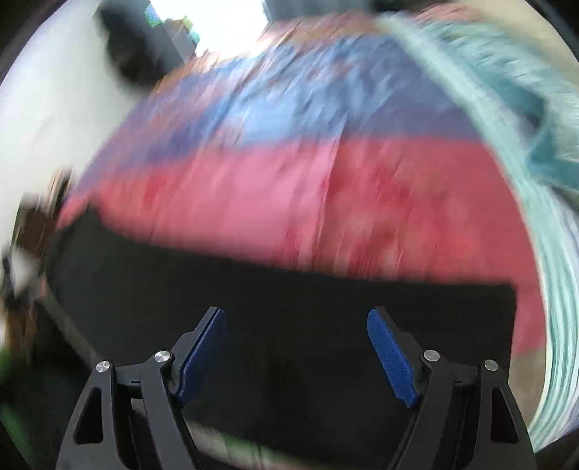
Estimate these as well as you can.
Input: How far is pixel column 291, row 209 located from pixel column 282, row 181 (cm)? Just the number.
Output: 4.0
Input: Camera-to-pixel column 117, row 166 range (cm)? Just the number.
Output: 42.8
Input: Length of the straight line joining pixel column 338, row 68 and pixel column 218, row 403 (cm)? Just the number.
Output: 53.0
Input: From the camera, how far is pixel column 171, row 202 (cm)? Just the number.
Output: 27.2
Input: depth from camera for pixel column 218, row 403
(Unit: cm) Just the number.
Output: 13.4
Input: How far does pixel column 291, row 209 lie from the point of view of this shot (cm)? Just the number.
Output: 20.5
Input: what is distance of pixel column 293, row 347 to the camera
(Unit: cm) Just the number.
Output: 14.5
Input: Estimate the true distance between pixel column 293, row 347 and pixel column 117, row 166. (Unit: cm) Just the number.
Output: 58.1
